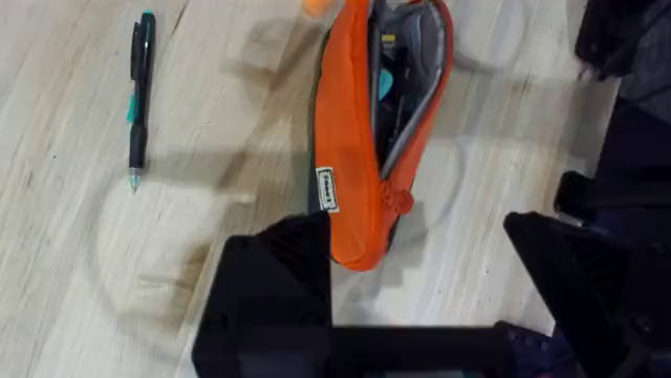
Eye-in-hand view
How far is the surface at (485,318) from me, looking through this camera? In meters, please. Number only.
0.385

How far is the surface at (370,259) from me, looking through this camera? In meters, please. Number only.
0.292

How far is the surface at (228,146) from me, looking through this camera? In meters, please. Number only.
0.333

How far is the surface at (502,246) from me, looking through this camera? In meters, please. Number only.
0.391

How far is the surface at (250,203) from me, looking through this camera? In meters, please. Number only.
0.336

